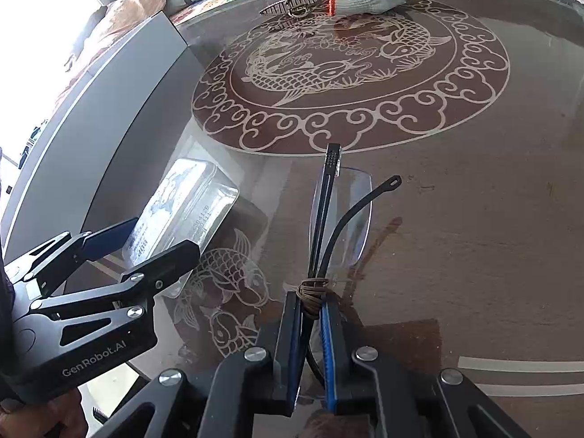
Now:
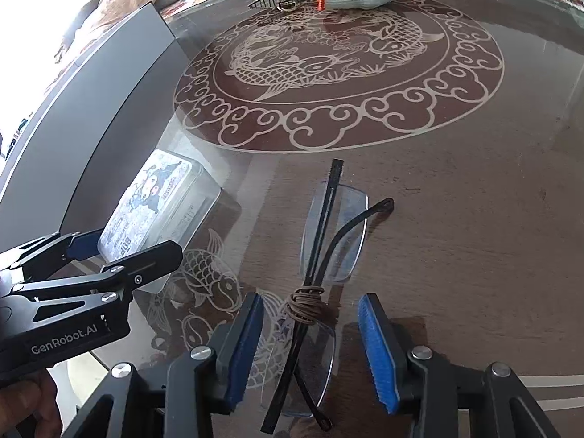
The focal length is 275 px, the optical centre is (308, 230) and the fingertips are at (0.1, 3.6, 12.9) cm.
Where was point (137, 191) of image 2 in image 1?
[158, 197]
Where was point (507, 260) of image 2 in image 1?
[518, 251]
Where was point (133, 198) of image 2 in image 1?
[154, 204]
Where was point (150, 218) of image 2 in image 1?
[167, 220]
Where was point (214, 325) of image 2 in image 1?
[242, 320]
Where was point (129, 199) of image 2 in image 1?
[151, 205]
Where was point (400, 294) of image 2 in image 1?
[420, 284]
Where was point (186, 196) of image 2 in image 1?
[202, 197]
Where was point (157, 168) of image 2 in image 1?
[176, 174]
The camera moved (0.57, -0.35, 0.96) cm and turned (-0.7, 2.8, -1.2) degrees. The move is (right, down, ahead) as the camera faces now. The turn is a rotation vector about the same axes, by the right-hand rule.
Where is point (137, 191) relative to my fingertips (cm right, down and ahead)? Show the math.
Match in image 1: (158, 197)
Lens distortion: too large to triangulate
Depth by eye ~ 16.2 cm
Right of the camera ~ -11.9 cm
Down from the camera ~ -2.7 cm
From the fingertips = (right, down, depth) - fingertips = (-11.9, -2.7, 16.2) - (0.1, 3.6, 12.9) = (-12.0, -6.3, 3.3) cm
Would closing now pinch that exact spot? no
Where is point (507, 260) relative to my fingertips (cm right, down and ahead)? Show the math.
Match in image 1: (518, 251)
Lens distortion: too large to triangulate
Depth by eye ~ 11.7 cm
Right of the camera ~ 10.5 cm
Down from the camera ~ 1.6 cm
From the fingertips = (right, down, depth) - fingertips = (10.5, 1.6, 11.7) - (0.1, 3.6, 12.9) = (10.4, -2.0, -1.2) cm
Would closing now pinch that exact spot? no
